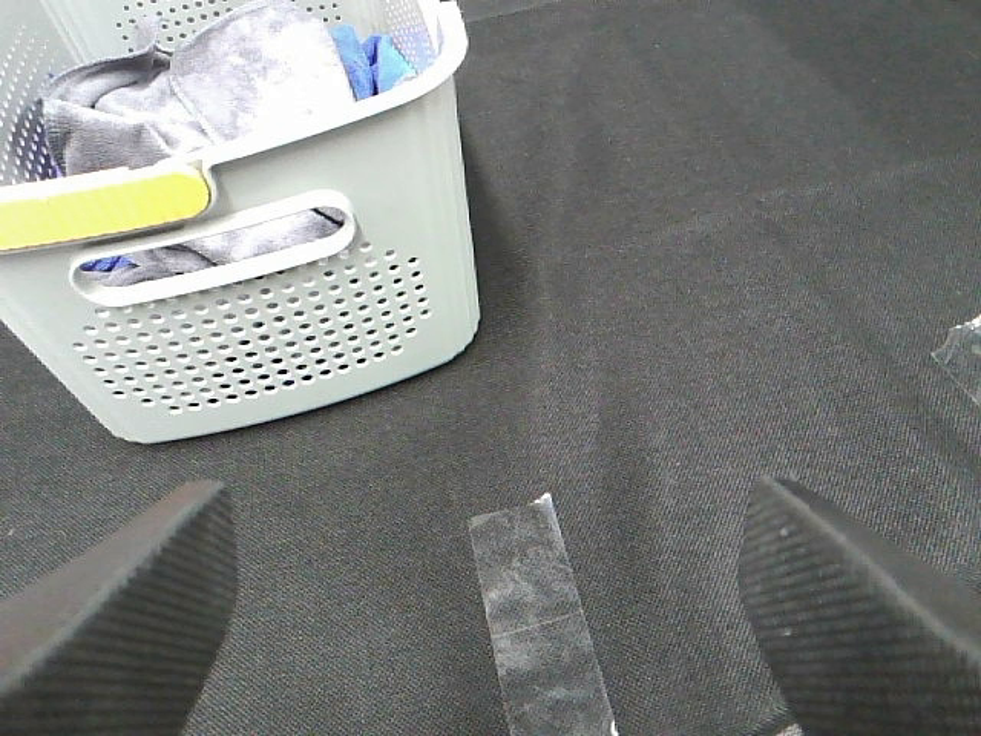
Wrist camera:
Do I correct left or right to get aligned with the grey holey plastic basket @ column 308, row 353? Reply in plain English.
Looks like left.
Please estimate how far the grey holey plastic basket @ column 308, row 353 lies ahead of the gripper tips along its pointing axis. Reply in plain English.
The grey holey plastic basket @ column 308, row 353 is 27.0 cm ahead.
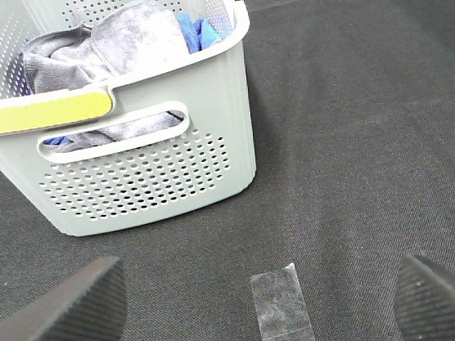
Do I correct left or right to get aligned with the grey perforated plastic basket @ column 164, row 171? Reply in plain English.
Looks like left.
Please estimate how far the grey perforated plastic basket @ column 164, row 171 lies ahead of the gripper tips along its pointing axis. Reply in plain English.
The grey perforated plastic basket @ column 164, row 171 is 26.0 cm ahead.
